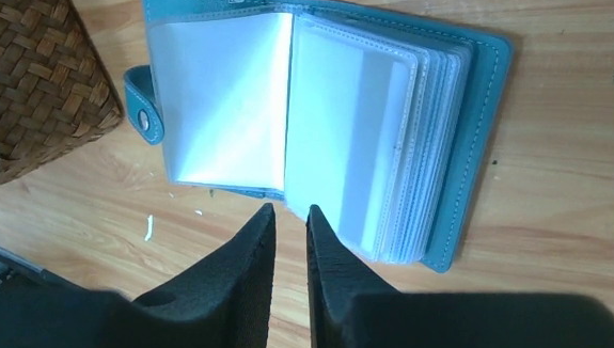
Operator: Find the distance between pixel column 140, row 274 and the camera. Round it.
Robot: 40 cm
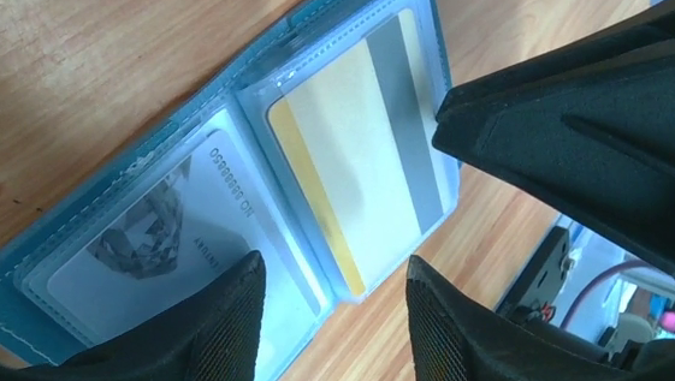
Operator: Find the distance between pixel column 10, row 19 and the camera. Round it.
Robot: 9 cm
